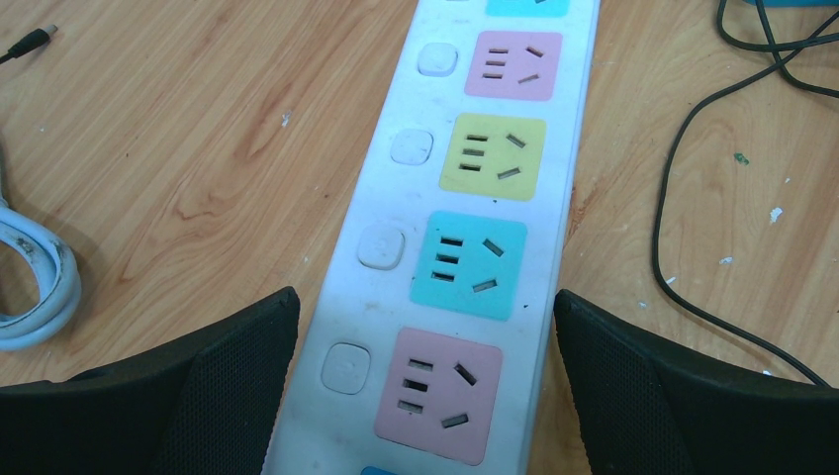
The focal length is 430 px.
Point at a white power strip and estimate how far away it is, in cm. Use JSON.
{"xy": [412, 395], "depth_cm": 12.2}
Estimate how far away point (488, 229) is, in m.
0.138
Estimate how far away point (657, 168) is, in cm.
17.2
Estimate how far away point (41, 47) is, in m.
0.287
